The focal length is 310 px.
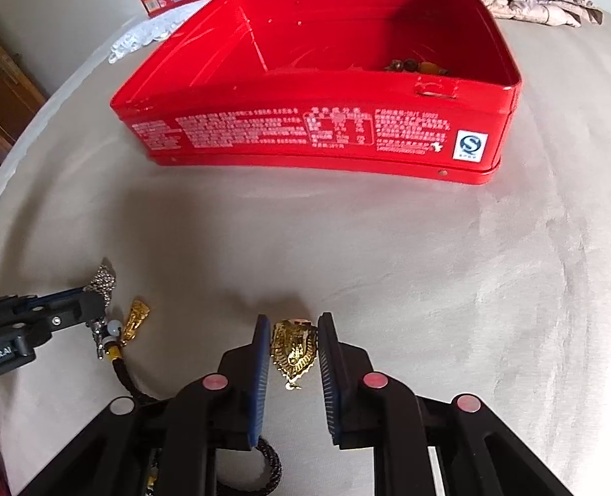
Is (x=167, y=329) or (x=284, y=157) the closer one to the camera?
(x=167, y=329)

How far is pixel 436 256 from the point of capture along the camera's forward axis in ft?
0.462

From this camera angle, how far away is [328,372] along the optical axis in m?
0.089

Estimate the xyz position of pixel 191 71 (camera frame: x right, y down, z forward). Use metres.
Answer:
(-0.104, -0.163, 0.237)

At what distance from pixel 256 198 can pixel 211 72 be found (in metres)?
0.182

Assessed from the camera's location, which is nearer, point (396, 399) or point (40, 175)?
point (396, 399)

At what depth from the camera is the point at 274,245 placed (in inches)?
6.44

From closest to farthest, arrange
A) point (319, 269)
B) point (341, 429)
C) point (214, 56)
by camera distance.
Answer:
point (341, 429) < point (319, 269) < point (214, 56)

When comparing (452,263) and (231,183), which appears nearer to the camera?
(452,263)

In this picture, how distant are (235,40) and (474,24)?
0.250 metres

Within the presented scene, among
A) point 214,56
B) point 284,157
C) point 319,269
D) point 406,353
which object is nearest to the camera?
point 406,353

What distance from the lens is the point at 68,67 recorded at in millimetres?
836

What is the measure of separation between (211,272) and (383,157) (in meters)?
0.112

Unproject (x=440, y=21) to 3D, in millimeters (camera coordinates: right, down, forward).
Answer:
(140, -229, 230)

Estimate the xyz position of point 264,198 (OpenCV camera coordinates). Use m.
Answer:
(-0.024, -0.029, 0.179)

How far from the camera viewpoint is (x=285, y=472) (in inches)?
4.39

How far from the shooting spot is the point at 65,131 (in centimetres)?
33.2

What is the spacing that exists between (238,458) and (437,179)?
17.6 centimetres

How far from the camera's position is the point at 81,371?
155mm

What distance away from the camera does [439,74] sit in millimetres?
186

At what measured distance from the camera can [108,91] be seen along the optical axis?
13.61 inches

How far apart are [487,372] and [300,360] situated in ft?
0.276
